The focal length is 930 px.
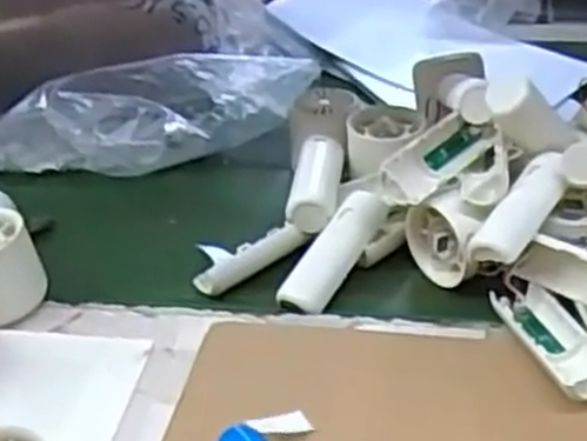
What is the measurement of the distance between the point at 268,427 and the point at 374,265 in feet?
0.52

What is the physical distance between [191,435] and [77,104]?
0.916 feet

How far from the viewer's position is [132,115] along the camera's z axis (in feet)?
2.23

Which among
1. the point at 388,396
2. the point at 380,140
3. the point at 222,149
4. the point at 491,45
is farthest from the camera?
the point at 491,45

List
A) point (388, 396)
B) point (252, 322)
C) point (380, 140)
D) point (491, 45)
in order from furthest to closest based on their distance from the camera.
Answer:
point (491, 45), point (380, 140), point (252, 322), point (388, 396)

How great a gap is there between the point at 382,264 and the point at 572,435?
0.612 feet

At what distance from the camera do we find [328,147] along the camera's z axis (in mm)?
672

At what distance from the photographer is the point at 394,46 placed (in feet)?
2.91

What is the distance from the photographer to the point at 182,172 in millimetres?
752

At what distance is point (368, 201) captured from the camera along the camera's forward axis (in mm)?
613

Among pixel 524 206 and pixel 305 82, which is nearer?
pixel 524 206

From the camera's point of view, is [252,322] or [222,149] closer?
[252,322]

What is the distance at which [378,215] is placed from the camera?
0.61m

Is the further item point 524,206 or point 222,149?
point 222,149

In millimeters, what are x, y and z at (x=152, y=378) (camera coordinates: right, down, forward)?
(-81, 91, 541)

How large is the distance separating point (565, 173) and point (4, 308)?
0.35m

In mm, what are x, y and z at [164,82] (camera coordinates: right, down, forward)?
(-97, -104, 714)

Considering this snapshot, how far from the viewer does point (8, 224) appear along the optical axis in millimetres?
594

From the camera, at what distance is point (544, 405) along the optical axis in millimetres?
483

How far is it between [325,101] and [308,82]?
98 mm

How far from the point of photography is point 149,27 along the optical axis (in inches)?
29.94

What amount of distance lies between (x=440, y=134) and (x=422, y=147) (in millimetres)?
20

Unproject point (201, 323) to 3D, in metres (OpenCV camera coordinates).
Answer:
(-0.056, 0.064, 0.574)
